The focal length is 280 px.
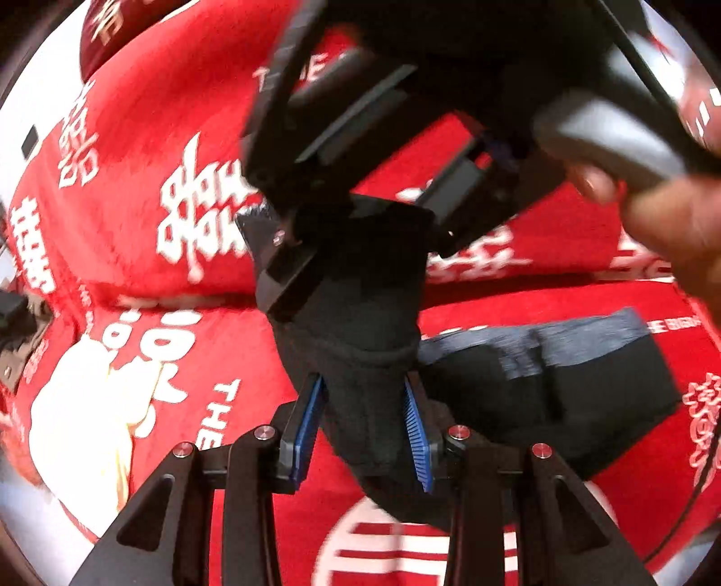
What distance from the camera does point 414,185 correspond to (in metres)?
0.29

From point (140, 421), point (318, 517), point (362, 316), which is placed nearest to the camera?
point (362, 316)

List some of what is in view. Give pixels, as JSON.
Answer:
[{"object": "red blanket", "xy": [135, 149]}, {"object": "pants", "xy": [540, 406]}, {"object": "grey patterned waistband", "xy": [586, 334]}]

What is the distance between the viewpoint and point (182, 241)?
1.073 ft

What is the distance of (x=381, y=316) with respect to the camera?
0.326ft

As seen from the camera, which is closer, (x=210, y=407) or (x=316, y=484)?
(x=316, y=484)

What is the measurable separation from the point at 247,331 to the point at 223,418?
0.435 feet

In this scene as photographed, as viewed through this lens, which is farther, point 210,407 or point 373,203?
point 210,407

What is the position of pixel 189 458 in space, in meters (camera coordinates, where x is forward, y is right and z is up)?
(0.062, -0.052, -0.045)

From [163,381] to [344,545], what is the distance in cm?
32.0

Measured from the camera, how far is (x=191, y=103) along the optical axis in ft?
0.81

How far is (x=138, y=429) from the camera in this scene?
257mm

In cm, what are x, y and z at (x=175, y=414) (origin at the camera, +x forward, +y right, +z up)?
(27.8, -24.0, -13.8)

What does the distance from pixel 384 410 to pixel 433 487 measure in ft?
0.18

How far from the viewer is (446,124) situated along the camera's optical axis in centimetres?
25.2

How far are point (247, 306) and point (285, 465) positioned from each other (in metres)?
0.37

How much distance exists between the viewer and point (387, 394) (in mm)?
114

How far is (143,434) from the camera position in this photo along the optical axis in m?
0.25
